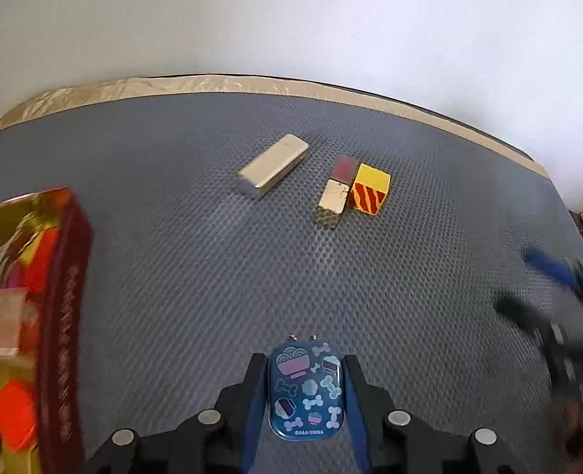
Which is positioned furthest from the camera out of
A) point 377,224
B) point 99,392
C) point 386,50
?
point 386,50

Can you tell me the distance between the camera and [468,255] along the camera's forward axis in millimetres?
263

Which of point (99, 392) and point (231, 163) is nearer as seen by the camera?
point (99, 392)

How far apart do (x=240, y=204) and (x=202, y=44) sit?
32.3 centimetres

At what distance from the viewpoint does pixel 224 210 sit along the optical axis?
0.243 meters

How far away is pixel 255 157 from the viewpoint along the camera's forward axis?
263 mm

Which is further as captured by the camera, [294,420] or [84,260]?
[84,260]

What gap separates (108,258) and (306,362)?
0.605ft

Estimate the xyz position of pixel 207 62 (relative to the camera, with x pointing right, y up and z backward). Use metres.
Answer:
(-0.136, 0.289, -0.401)

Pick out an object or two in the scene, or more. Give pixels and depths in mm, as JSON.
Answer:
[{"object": "silver bar", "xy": [273, 171], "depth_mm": 255}, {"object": "red box", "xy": [67, 336], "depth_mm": 141}, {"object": "grey mat", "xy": [195, 260], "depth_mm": 212}, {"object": "small blue tin", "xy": [307, 395], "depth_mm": 92}]

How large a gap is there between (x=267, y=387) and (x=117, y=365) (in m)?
0.124

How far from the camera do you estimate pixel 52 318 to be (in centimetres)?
12.6

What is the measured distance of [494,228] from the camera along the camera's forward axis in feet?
0.984

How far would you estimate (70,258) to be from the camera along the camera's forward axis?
0.161 m

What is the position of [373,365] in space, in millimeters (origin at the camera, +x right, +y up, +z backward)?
(57, -88, -183)

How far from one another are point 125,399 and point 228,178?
0.671 feet

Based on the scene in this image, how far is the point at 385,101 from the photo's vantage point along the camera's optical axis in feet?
1.395

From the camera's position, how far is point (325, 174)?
291mm
